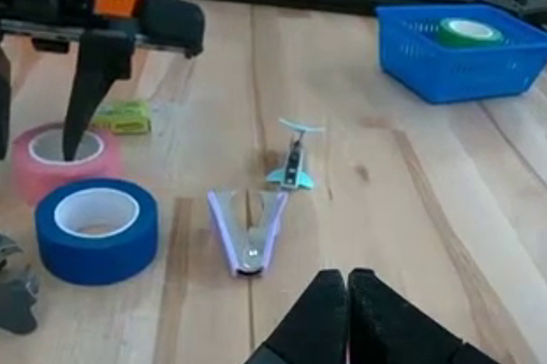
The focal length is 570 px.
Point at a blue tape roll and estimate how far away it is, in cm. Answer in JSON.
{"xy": [97, 215], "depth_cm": 29.7}
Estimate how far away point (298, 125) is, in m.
0.448
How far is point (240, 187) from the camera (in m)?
0.372
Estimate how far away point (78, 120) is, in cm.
32.7
